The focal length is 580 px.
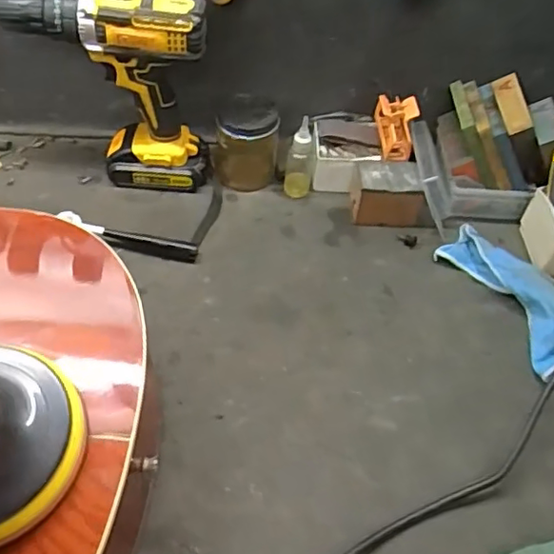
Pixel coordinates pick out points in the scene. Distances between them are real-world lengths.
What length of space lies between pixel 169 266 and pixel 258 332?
0.398 ft

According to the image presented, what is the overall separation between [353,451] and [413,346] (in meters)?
0.123

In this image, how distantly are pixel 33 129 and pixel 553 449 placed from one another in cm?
66.7

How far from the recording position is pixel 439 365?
1.800 ft

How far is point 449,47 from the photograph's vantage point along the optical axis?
62.9 cm

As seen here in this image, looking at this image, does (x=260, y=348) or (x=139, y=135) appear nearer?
(x=260, y=348)

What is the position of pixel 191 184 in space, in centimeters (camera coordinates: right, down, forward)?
(-9.8, -10.7, 66.7)

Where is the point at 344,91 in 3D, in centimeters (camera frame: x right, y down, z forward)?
(7.9, -21.9, 68.4)

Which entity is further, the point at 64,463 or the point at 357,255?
the point at 357,255

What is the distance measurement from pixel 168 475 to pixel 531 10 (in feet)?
1.875

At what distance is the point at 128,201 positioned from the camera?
0.661m

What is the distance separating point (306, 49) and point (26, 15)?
28.4 centimetres

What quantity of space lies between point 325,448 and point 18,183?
1.508ft

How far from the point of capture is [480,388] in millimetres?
535

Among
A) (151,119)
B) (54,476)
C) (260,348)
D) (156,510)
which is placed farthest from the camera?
(151,119)

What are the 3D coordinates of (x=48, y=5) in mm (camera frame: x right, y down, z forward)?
(-212, -252, 537)

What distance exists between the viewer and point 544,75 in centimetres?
68.4

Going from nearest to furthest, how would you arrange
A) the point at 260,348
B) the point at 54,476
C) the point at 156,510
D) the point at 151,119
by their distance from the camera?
the point at 54,476
the point at 156,510
the point at 260,348
the point at 151,119

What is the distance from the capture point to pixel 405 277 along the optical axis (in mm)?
613

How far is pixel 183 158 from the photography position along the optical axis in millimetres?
651

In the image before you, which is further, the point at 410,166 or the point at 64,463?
the point at 410,166

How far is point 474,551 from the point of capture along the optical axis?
44.9cm

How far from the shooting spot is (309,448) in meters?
0.494
